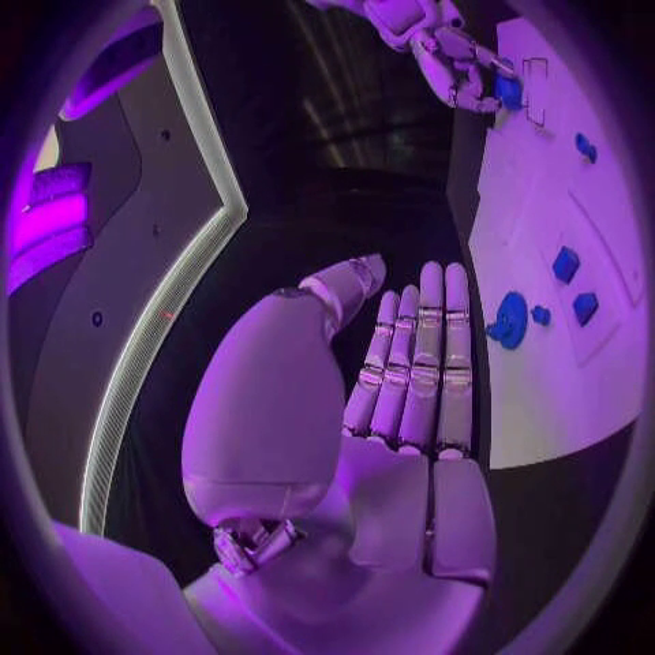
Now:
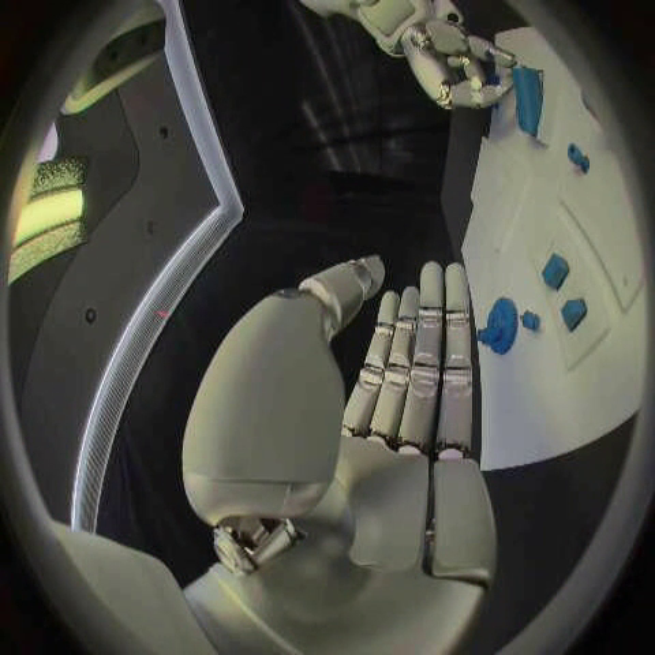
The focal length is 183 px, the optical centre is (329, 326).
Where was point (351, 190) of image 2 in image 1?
[355, 186]
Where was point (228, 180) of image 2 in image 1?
[232, 180]
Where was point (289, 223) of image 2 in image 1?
[294, 220]
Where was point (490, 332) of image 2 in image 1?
[500, 327]
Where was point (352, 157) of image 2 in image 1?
[355, 153]
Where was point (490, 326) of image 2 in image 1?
[500, 321]
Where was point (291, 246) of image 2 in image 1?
[296, 244]
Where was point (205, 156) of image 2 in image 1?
[208, 157]
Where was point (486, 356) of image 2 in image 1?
[495, 352]
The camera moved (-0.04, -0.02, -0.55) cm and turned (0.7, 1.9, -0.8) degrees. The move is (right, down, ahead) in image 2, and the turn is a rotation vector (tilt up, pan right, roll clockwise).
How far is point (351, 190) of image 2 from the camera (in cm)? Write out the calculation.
Same point in image 1: (355, 186)
Lens distortion: too large to triangulate
Depth by eye ≈ 122.8 cm
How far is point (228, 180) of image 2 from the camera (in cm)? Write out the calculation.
Same point in image 1: (232, 180)
Lens distortion: too large to triangulate
Depth by eye ≈ 140.3 cm
